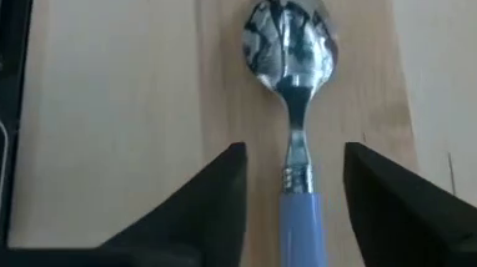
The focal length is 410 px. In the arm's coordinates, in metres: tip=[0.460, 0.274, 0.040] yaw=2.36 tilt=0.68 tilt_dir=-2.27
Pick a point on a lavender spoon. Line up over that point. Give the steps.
Lavender spoon: pixel (294, 122)
Spot straight below the gripper: (303, 170)
Error right in the picture ≈ -0.003 m
Error up in the picture ≈ 0.014 m
Picture right, in the arm's axes = (cos(yaw), sin(yaw)) = (cos(2.36), sin(2.36)) = (-0.710, 0.704)
Picture up, in the arm's axes = (-sin(yaw), cos(yaw)) = (-0.704, -0.710)
Move = error right × picture right + error up × picture up = -0.003 × (-0.710, 0.704) + 0.014 × (-0.704, -0.710) = (-0.008, -0.012) m
Target = tip + move = (0.460, 0.274) + (-0.008, -0.012) = (0.452, 0.262) m
Length of the move = √((-0.008)² + (-0.012)²) = 0.014 m
Lined up already (within 0.02 m)? 0.014 < 0.02, so yes
